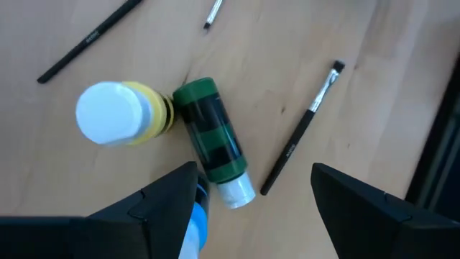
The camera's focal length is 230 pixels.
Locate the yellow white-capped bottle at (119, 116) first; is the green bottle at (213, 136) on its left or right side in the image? right
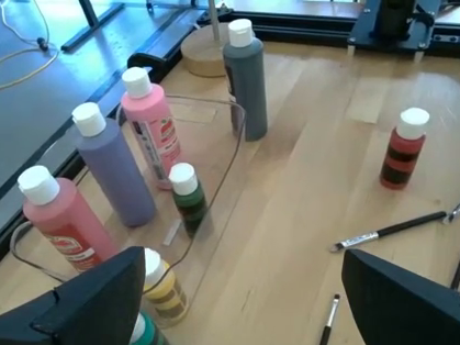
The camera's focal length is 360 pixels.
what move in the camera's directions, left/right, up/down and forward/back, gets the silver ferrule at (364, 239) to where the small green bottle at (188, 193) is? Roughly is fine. left by 0.19 metres / up by 0.05 metres / back by 0.02 metres
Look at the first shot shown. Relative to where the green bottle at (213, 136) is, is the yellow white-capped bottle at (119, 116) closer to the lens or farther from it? closer
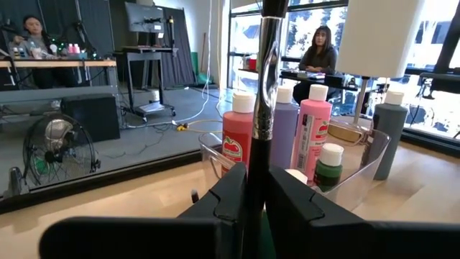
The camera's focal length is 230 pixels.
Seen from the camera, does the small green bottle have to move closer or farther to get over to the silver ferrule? closer
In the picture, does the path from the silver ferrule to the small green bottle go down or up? down
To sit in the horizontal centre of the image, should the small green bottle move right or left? left
